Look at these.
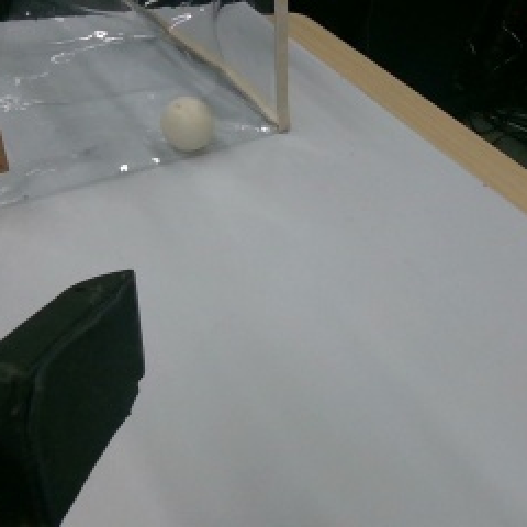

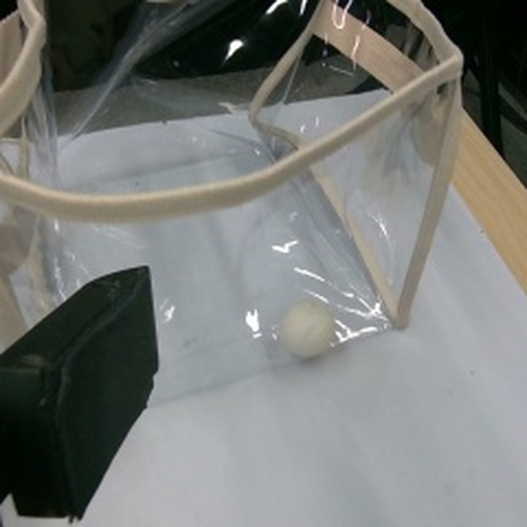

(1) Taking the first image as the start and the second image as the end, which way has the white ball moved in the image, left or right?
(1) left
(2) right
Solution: 2
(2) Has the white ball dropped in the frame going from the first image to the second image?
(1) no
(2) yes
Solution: 2
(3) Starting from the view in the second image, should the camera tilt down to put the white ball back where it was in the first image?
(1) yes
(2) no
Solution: 1
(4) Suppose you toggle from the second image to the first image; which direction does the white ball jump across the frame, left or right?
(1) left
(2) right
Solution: 1
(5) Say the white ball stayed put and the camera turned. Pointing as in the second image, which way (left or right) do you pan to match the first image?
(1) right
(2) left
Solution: 1
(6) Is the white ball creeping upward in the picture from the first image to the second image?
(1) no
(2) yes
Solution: 1
